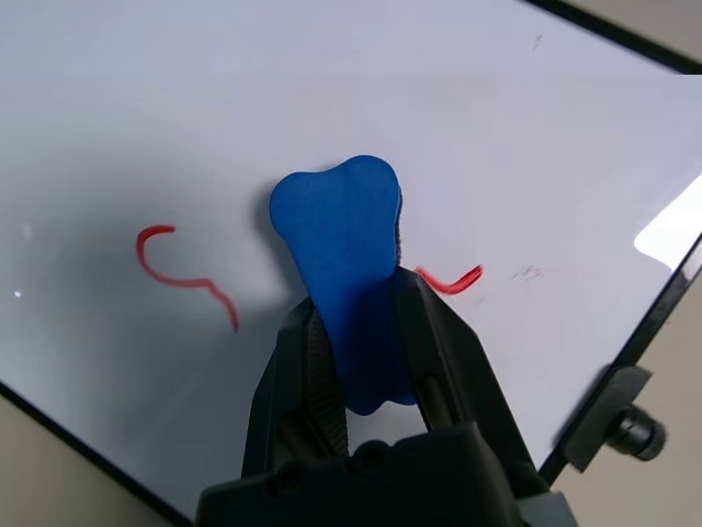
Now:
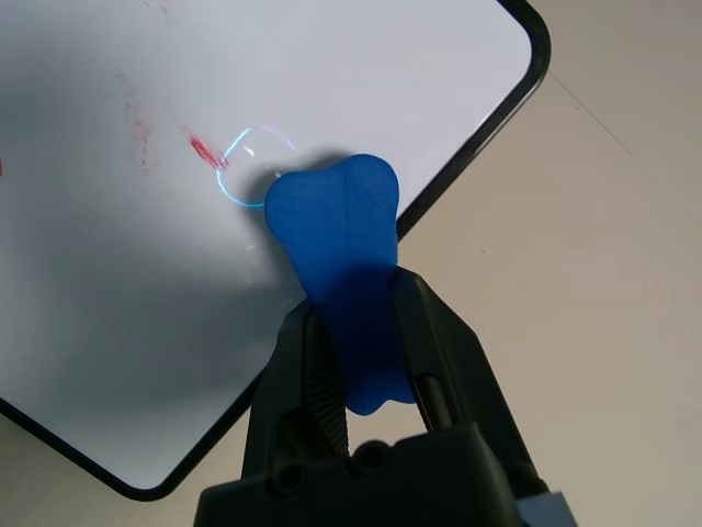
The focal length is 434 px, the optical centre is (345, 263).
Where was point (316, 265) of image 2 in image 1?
moved
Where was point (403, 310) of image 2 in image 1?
on the gripper
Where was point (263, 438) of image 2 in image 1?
on the gripper
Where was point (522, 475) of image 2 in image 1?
on the gripper
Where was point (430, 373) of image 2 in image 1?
on the gripper
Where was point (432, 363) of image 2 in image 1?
on the gripper
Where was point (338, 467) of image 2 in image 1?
on the gripper
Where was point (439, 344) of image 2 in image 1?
on the gripper
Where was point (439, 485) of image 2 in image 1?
on the gripper
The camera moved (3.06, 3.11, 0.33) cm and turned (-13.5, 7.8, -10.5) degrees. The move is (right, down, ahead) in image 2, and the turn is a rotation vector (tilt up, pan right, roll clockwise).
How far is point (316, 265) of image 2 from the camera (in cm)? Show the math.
Match in image 1: it moved, so can't triangulate
Depth by eye ≈ 12.4 cm
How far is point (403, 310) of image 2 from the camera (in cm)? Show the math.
Match in image 1: it moves with the camera, so can't triangulate
Depth by eye ≈ 10.4 cm
